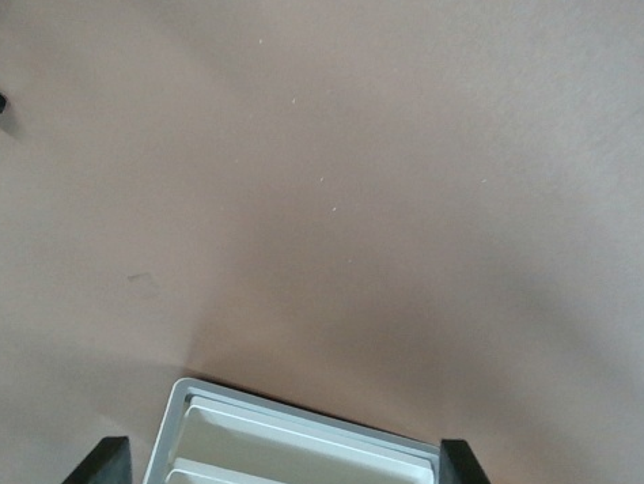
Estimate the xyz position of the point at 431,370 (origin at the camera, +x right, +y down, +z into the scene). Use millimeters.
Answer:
(100, 118, 478)

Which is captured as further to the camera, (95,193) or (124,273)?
(124,273)

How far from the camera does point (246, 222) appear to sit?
408mm

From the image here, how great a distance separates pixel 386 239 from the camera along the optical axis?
410 millimetres

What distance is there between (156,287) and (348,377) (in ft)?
0.628

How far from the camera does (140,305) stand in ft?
1.485

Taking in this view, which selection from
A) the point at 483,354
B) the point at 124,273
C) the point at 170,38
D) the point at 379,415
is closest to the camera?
the point at 170,38

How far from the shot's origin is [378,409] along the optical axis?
0.507 meters

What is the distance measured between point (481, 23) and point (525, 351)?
0.912 feet

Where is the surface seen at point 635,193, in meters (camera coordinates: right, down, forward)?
(0.227, -0.035, 0.383)

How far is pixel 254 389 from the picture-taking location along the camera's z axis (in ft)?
1.637

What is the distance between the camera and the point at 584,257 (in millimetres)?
411

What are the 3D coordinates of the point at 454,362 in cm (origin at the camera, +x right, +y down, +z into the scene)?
(12.0, 10.9, 47.2)

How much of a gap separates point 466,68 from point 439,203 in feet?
0.316

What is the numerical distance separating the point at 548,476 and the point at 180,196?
47.6cm

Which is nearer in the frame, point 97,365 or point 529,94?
point 529,94

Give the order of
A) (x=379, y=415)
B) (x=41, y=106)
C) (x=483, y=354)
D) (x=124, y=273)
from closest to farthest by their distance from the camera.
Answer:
1. (x=41, y=106)
2. (x=124, y=273)
3. (x=483, y=354)
4. (x=379, y=415)

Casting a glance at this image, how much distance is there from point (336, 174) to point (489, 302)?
17.1 centimetres

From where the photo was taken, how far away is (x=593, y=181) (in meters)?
0.379

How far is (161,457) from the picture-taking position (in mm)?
407

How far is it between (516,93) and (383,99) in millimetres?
87

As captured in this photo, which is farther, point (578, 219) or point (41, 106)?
point (578, 219)

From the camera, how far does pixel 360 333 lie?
459mm
